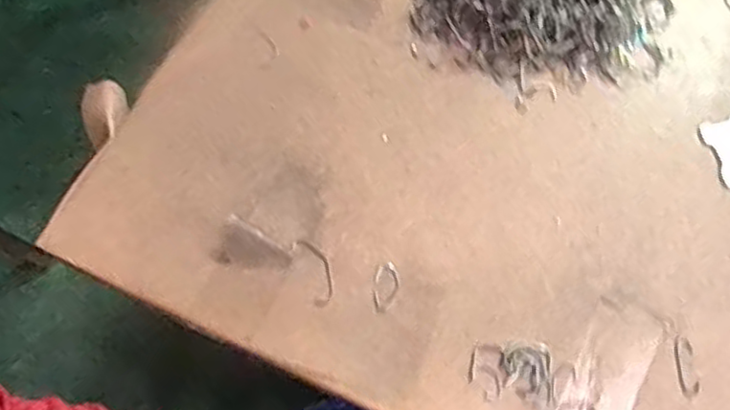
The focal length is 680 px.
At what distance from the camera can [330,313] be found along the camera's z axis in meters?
0.47

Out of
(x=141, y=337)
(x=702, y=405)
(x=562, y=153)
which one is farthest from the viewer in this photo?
(x=141, y=337)

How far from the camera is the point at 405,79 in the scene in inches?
20.65

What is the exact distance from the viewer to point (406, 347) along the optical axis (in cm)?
45.6

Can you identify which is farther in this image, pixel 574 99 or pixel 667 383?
pixel 574 99

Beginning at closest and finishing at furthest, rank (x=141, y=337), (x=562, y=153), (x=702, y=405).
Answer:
1. (x=702, y=405)
2. (x=562, y=153)
3. (x=141, y=337)

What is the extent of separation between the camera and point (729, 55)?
510 mm

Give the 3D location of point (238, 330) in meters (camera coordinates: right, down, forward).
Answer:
(-0.083, 0.085, 0.470)

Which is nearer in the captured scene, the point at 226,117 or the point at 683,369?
the point at 683,369

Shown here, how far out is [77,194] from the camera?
512 mm

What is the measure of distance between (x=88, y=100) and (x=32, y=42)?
41.77 inches

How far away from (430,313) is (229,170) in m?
0.18

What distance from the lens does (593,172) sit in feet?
1.59

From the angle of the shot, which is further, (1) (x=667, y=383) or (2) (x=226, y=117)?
(2) (x=226, y=117)

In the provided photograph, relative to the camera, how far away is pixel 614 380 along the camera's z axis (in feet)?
1.43

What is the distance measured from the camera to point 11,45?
1.46 m

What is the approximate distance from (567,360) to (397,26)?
288 millimetres

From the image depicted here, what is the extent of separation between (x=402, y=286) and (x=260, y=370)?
884 mm

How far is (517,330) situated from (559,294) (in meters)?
0.04

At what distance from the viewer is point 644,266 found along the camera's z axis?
0.46 meters

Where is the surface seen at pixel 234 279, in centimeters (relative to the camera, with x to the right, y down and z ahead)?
(-8.7, 5.1, 48.0)

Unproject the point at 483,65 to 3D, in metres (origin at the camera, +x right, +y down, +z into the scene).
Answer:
(0.093, -0.108, 0.521)

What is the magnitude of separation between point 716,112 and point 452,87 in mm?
205
